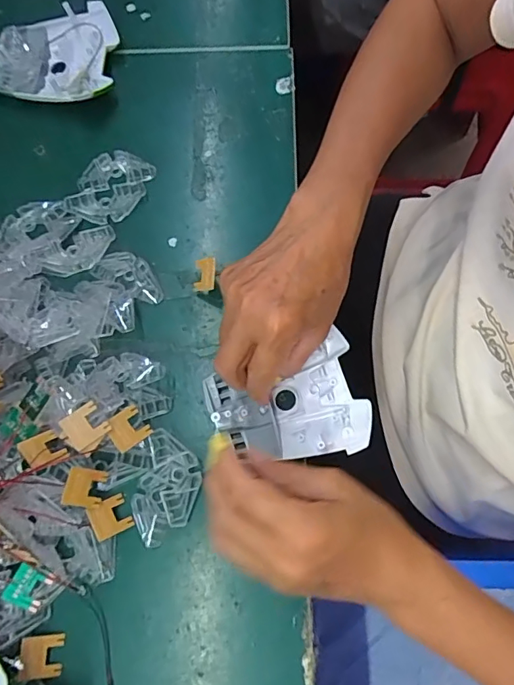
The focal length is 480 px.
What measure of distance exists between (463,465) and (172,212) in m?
0.334

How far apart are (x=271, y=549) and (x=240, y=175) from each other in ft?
1.006

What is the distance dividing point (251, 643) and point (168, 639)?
5.6cm

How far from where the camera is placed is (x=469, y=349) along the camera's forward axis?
0.367 m

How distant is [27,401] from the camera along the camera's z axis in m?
0.332

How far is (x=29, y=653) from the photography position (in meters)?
0.314

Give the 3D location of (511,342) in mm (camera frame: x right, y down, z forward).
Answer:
(187, 0, 339)

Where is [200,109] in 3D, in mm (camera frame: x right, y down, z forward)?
(-50, -211, 439)

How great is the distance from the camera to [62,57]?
46.3 cm

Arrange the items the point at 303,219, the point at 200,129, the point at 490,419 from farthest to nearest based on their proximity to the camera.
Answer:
the point at 200,129, the point at 490,419, the point at 303,219

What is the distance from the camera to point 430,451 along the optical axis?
0.423 m

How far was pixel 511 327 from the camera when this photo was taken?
1.098ft

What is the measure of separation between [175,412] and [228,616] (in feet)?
0.478

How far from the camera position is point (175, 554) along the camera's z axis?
1.096 ft

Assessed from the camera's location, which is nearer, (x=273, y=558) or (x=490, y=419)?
(x=273, y=558)

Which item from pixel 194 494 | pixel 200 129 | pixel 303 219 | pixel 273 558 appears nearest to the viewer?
pixel 273 558

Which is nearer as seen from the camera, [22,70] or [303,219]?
[303,219]

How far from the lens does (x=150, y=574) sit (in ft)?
1.087

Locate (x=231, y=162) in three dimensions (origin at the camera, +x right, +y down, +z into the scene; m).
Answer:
(-0.022, -0.159, 0.425)

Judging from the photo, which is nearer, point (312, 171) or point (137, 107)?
point (312, 171)

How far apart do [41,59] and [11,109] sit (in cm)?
5.6

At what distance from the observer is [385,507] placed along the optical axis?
0.281m
